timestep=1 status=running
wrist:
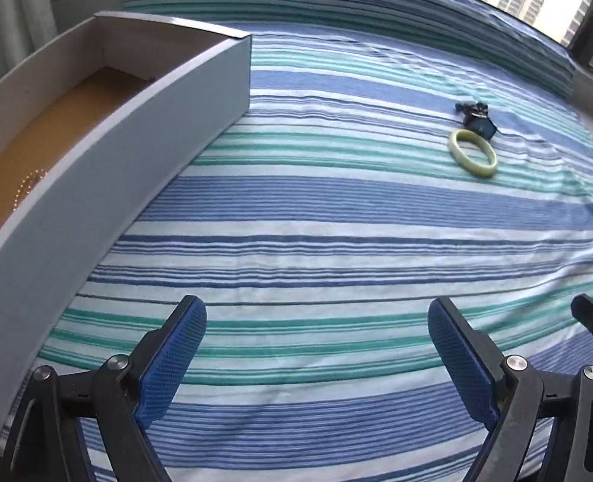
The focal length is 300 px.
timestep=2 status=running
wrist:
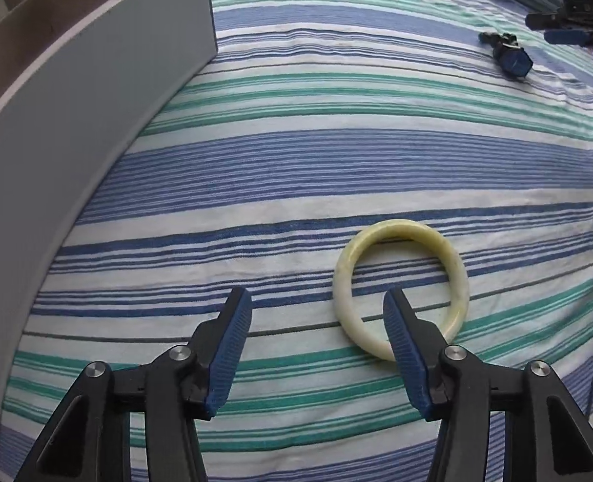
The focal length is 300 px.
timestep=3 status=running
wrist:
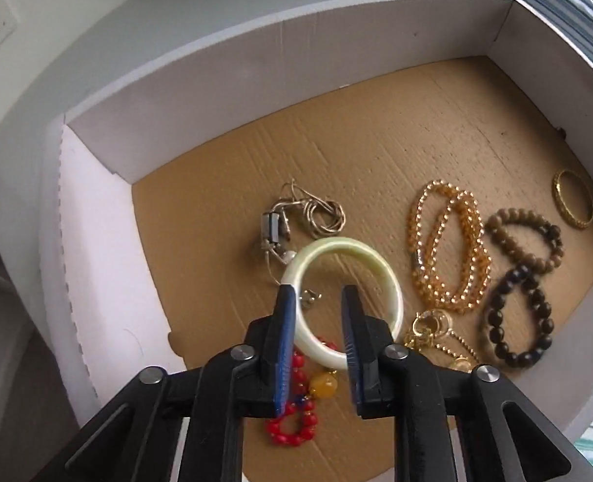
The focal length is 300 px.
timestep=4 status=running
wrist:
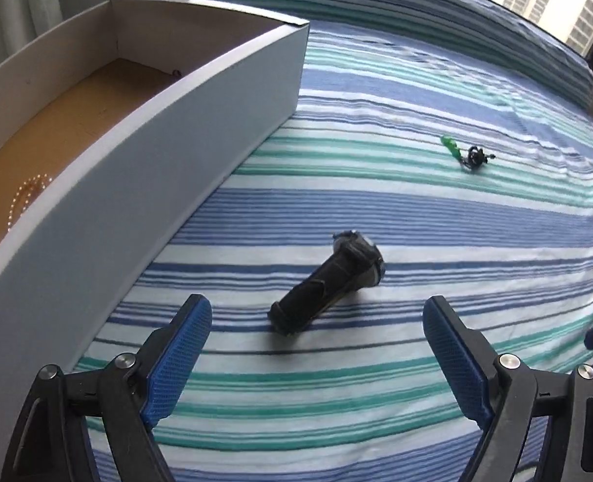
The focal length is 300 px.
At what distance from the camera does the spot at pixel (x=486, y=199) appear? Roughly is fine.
~263mm
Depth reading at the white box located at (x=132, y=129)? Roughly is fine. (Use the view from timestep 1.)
~189mm
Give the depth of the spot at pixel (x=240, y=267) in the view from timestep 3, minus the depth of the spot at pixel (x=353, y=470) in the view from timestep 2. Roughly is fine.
87mm
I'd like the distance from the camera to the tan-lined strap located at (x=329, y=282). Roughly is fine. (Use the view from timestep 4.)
~162mm
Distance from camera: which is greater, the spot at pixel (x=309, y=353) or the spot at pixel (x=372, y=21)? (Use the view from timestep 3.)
the spot at pixel (x=372, y=21)
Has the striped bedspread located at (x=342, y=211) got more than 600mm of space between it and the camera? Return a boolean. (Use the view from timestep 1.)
false
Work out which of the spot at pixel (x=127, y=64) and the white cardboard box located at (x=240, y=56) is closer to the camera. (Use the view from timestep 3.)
the white cardboard box located at (x=240, y=56)
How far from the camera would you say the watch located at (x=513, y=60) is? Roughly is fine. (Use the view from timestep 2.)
~226mm
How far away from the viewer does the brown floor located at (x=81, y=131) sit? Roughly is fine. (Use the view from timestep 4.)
~249mm
